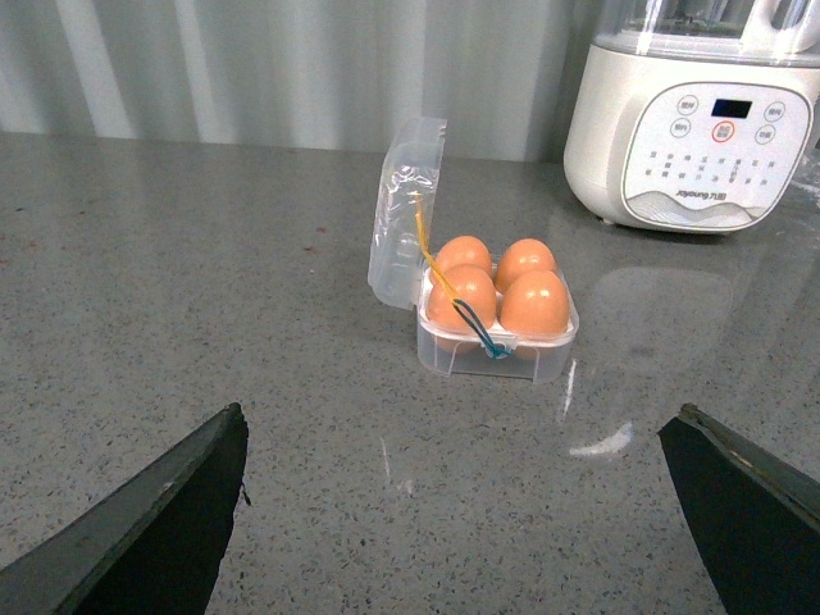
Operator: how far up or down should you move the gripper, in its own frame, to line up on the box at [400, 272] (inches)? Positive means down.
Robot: 2.4
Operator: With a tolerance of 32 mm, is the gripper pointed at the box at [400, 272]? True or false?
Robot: false
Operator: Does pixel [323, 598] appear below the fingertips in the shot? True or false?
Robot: true
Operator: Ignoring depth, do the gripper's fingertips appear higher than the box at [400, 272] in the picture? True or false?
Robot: false
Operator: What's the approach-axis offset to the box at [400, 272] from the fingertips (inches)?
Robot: 7.9
